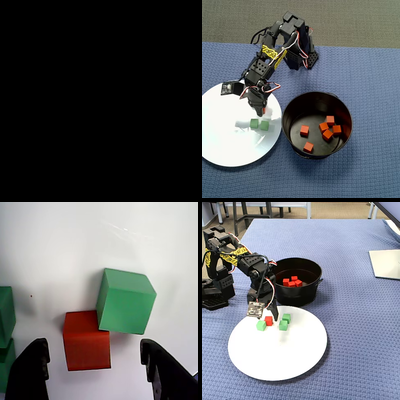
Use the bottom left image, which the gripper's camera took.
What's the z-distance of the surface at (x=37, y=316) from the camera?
0.119 meters

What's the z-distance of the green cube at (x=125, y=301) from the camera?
0.094 meters

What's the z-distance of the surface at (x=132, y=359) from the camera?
0.133 meters

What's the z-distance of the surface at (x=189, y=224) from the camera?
0.099 meters

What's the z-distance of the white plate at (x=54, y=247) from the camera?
0.104 meters

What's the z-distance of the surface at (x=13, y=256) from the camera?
0.105 meters

